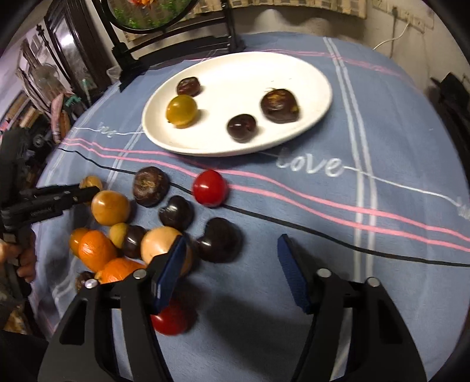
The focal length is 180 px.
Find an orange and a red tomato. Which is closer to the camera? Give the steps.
Orange: at (97, 249), depth ≈ 12.7 cm
Red tomato: at (209, 186), depth ≈ 14.8 cm
Compare the depths: 12.7 < 14.8
Closer to the camera: orange
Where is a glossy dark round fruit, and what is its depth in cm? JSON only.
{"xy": [150, 186], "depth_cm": 16.9}
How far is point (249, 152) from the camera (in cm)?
15.8
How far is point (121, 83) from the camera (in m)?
0.387
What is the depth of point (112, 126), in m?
0.290
